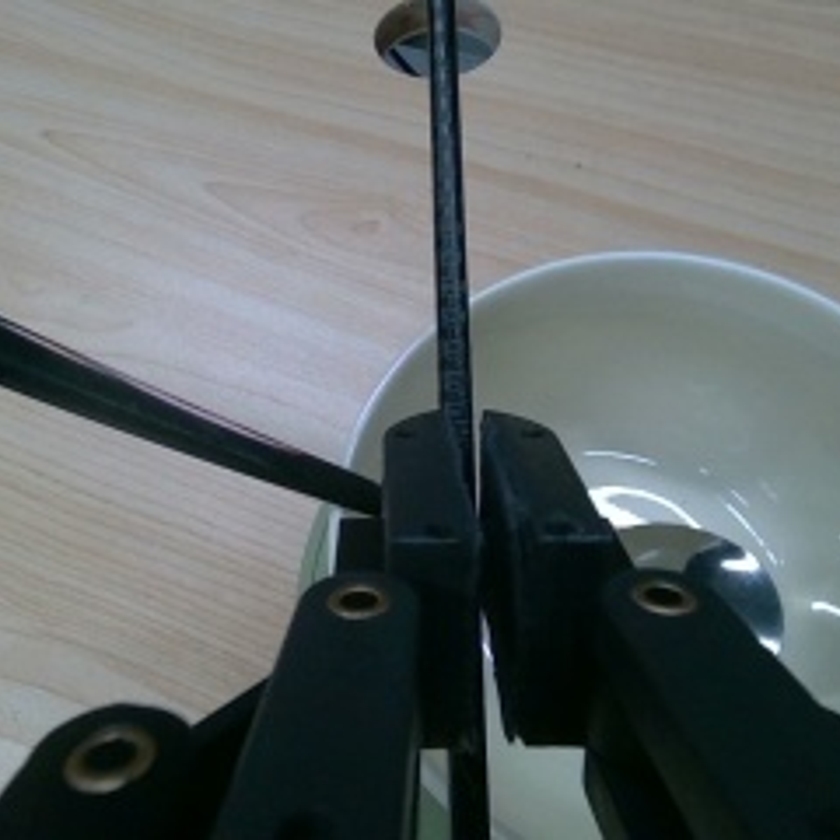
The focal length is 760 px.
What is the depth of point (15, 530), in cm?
22.0
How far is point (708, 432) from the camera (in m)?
0.181
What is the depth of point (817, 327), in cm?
15.3
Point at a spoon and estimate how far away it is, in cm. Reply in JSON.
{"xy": [684, 551], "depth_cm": 17.3}
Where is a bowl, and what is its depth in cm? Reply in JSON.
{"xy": [750, 421], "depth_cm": 17.4}
